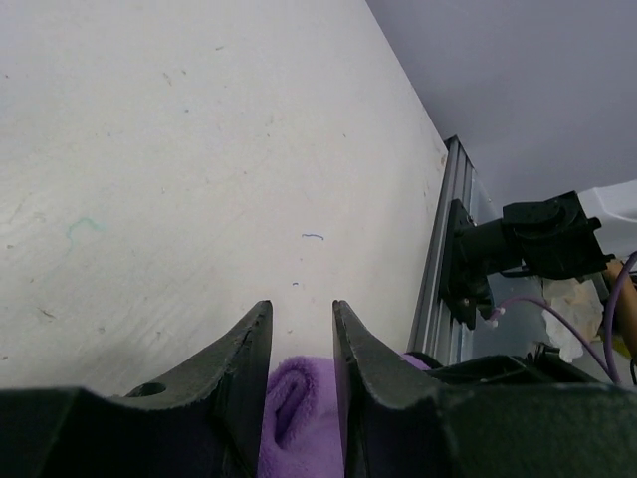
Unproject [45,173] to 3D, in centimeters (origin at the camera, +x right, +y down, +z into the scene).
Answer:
(-11.1, -2.7, 15.2)

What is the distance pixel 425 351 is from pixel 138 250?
0.265 metres

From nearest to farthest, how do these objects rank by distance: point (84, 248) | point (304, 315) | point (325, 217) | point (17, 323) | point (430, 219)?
point (17, 323) → point (84, 248) → point (304, 315) → point (325, 217) → point (430, 219)

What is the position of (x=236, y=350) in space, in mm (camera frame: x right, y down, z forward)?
(-22, 26, 95)

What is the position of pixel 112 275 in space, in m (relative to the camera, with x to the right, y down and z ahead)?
(-0.088, 0.014, 0.160)

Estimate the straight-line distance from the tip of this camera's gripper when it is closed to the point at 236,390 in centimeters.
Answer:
7.0

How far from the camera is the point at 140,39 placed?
21.3 cm

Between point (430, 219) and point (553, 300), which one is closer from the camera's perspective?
point (430, 219)

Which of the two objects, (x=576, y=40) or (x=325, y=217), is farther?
(x=576, y=40)

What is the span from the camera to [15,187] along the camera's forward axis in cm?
14.3

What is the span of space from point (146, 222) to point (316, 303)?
0.120 meters

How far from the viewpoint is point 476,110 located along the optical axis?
0.667 meters

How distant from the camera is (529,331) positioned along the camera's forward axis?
674 millimetres

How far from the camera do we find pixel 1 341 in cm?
12.5

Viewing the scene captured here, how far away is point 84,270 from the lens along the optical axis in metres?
0.152

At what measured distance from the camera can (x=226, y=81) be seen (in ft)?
0.849

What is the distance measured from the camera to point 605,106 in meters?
0.603

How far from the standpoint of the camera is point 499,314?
0.537m

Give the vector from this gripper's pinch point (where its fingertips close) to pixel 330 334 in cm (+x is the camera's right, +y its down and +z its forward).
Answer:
(1.2, 3.7, 11.0)

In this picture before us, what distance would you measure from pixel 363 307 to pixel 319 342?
6.3cm

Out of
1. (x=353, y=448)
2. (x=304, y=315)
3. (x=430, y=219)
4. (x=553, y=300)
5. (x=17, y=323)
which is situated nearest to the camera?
(x=353, y=448)

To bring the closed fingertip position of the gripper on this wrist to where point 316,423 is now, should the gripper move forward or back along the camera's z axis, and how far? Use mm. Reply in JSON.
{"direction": "forward", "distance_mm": 36}

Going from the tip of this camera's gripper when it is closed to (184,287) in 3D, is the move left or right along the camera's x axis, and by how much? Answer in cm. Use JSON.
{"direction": "left", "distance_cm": 5.9}

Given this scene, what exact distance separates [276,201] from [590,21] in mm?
581

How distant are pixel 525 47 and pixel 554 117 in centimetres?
12.6

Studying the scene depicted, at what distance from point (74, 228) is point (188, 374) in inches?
4.27
